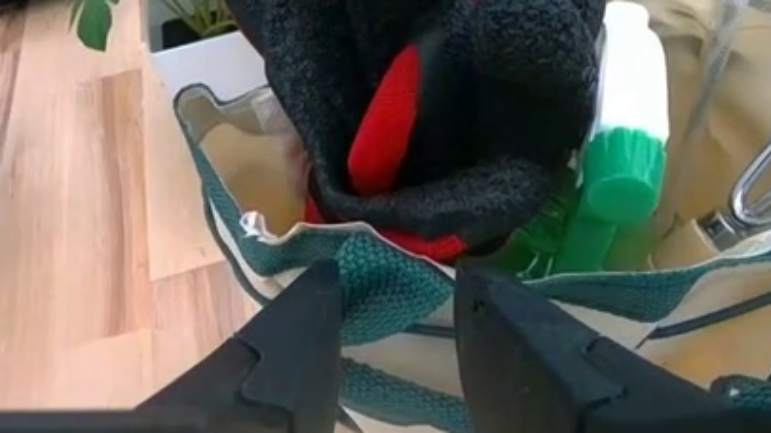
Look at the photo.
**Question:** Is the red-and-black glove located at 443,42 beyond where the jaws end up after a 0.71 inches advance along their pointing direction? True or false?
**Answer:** true

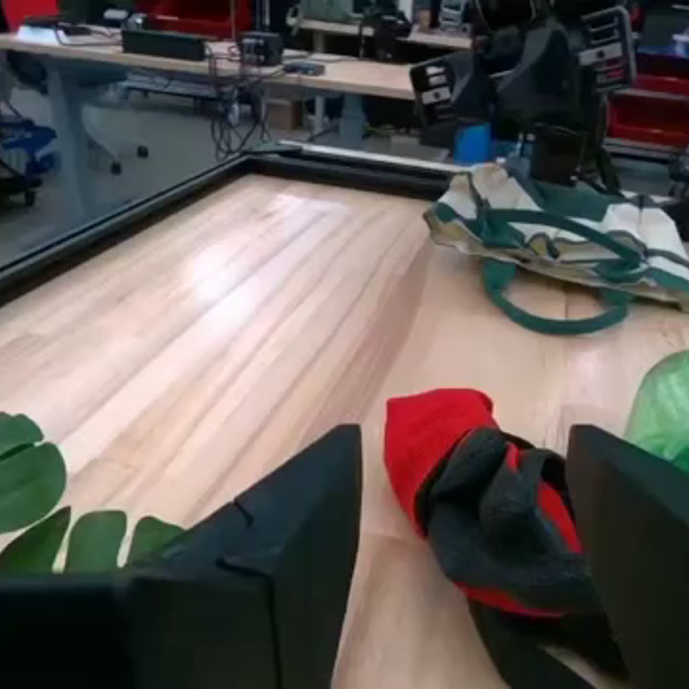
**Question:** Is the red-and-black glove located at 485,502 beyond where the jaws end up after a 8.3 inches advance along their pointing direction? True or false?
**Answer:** false

